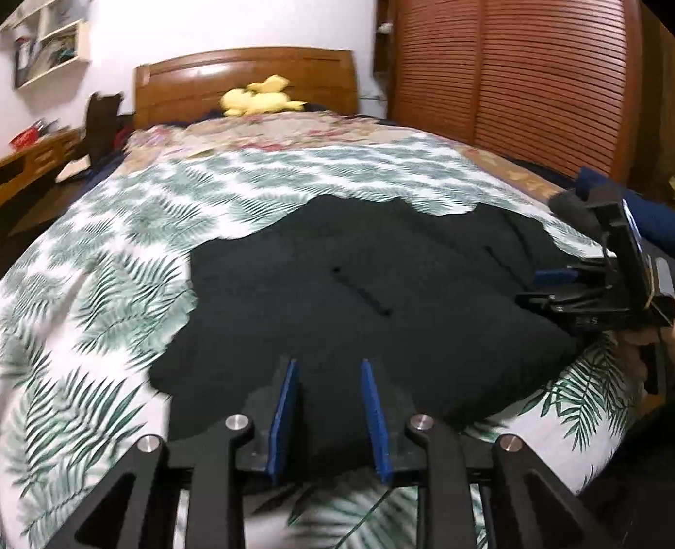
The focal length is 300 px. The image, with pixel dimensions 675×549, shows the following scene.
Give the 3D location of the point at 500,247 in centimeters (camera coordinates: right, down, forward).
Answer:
(21.1, -3.6, 34.4)

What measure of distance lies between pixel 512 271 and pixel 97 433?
1.402ft

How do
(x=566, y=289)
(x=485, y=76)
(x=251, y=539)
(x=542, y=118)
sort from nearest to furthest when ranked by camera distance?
(x=251, y=539), (x=566, y=289), (x=542, y=118), (x=485, y=76)

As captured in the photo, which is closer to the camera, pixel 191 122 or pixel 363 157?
pixel 363 157

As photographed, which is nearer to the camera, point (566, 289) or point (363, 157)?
point (566, 289)

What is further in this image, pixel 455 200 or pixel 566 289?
pixel 455 200

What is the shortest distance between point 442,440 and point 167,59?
2.130m

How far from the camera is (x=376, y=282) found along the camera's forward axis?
256mm

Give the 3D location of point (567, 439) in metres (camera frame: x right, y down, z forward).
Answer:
(0.181, 0.125, 0.153)

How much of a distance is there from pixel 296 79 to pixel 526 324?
1.960m

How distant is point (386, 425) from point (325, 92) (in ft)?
6.777

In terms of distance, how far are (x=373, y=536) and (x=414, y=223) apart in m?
0.348

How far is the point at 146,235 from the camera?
387 millimetres

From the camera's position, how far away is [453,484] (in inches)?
1.99

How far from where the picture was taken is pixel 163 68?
1.276 meters

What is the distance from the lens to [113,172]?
0.825 meters

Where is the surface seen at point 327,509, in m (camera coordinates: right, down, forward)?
(-0.005, 0.124, 0.122)

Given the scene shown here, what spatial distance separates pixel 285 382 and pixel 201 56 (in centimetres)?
205.5

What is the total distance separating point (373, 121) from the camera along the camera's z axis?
61.37 inches

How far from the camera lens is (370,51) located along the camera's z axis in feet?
5.707

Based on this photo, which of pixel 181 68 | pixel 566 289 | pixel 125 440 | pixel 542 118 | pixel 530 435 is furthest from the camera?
pixel 181 68

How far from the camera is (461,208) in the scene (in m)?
0.540

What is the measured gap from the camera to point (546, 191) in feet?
2.103
